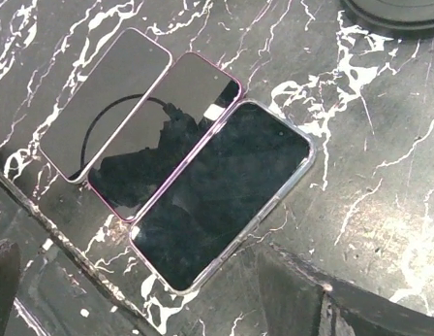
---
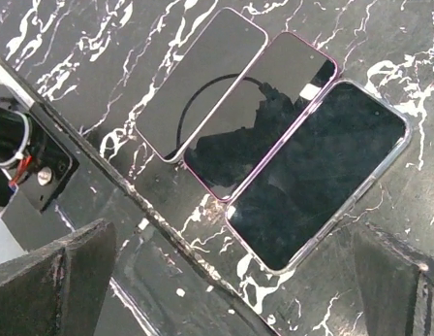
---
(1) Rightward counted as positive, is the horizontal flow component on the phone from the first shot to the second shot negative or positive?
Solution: positive
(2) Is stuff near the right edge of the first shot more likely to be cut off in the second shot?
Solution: yes
